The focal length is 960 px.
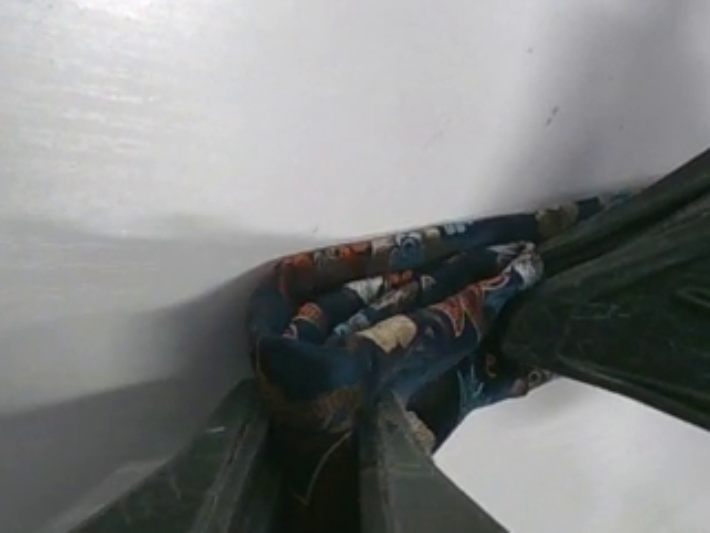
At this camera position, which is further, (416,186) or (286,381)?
(416,186)

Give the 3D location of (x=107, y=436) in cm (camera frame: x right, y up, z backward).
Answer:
(-3.7, -2.5, -14.1)

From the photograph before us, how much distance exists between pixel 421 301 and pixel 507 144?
55mm

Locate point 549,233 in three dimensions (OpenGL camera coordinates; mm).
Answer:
(45, 8, -222)

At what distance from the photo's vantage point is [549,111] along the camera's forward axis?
8.63 inches

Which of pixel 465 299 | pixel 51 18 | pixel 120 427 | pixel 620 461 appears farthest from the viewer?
pixel 620 461

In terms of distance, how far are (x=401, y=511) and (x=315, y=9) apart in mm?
92

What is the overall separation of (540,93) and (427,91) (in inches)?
1.67

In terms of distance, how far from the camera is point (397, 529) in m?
0.087

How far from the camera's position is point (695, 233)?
183 millimetres

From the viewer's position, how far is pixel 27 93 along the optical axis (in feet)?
0.392

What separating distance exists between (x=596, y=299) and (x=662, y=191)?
31 mm

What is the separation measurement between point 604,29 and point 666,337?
81 millimetres

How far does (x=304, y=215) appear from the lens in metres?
0.163

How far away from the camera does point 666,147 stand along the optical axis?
10.77 inches

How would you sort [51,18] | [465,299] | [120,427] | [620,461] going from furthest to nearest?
[620,461] > [465,299] > [120,427] > [51,18]

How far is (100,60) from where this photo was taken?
12.7 cm

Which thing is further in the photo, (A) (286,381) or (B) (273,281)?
(B) (273,281)

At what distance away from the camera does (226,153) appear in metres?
0.147

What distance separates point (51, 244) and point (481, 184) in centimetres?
10.3

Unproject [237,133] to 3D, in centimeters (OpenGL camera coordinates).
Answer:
(-1.8, 2.0, -14.8)

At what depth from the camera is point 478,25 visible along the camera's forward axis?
19.0cm

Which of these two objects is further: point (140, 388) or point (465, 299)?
point (465, 299)
